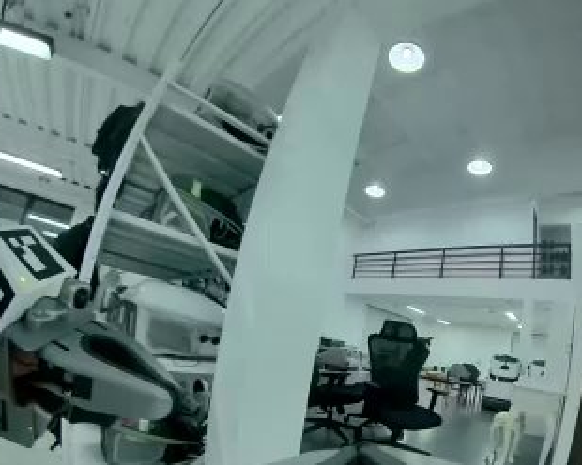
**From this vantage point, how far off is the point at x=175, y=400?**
The distance between the lens and the point at x=175, y=400 is 19.0 centimeters.

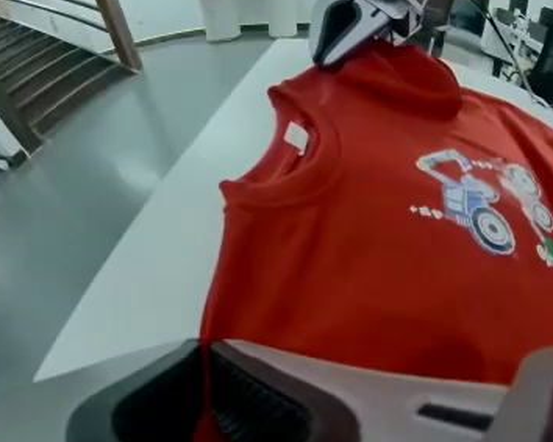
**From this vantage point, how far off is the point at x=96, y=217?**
The distance between the lens and the point at x=96, y=217 is 80.9 centimeters.

